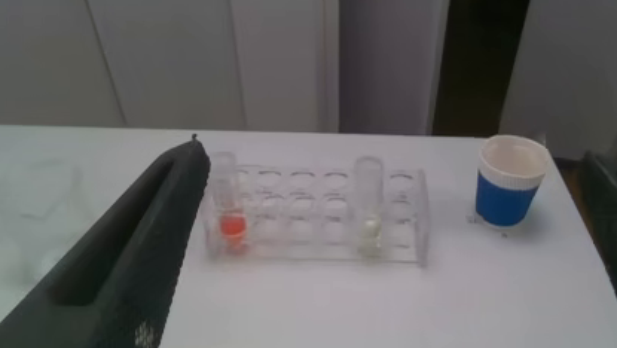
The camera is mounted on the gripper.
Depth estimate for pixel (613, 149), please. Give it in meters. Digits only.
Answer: 1.59
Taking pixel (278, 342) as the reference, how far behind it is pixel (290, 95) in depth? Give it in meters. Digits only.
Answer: 0.85
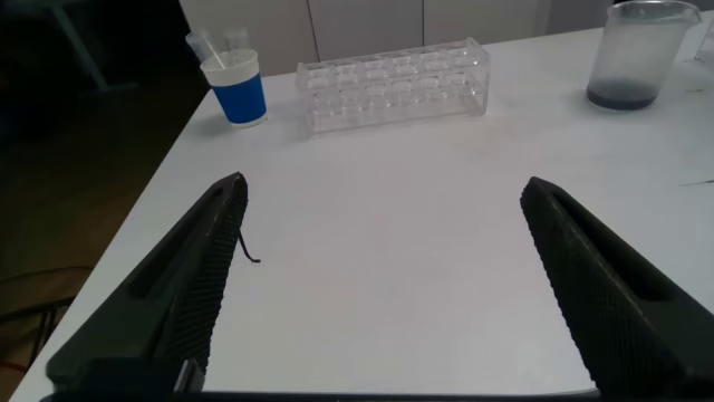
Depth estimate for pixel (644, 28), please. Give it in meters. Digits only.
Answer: 0.37
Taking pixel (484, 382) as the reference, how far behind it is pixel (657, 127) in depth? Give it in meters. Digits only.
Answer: 0.17
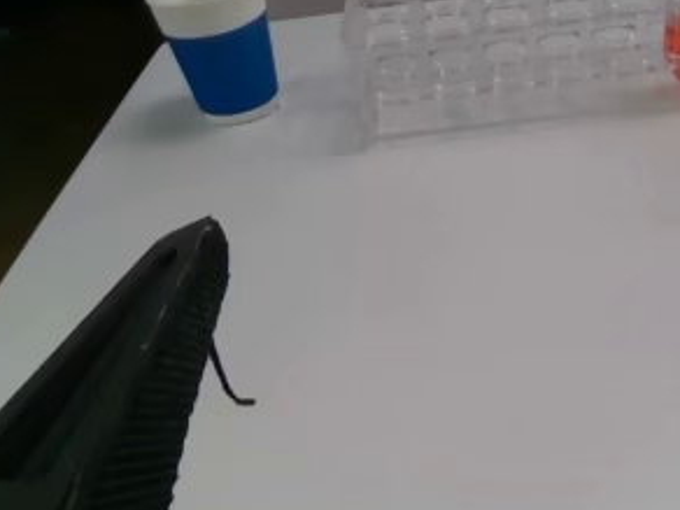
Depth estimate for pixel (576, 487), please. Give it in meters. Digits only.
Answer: 0.27
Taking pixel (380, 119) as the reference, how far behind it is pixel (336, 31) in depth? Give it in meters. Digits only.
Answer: 0.17
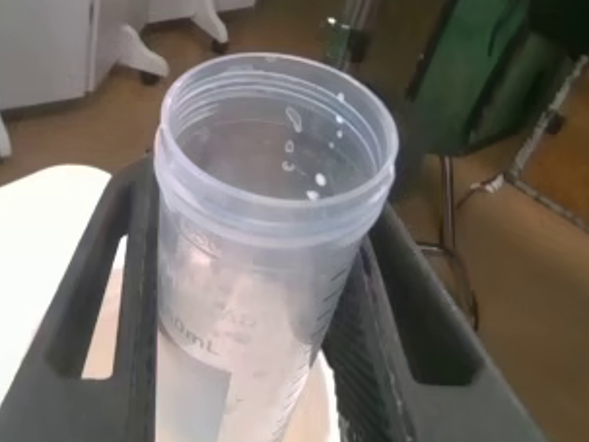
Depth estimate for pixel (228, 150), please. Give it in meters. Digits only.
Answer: 0.11
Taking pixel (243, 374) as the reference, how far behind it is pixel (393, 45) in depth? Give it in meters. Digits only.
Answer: 2.01
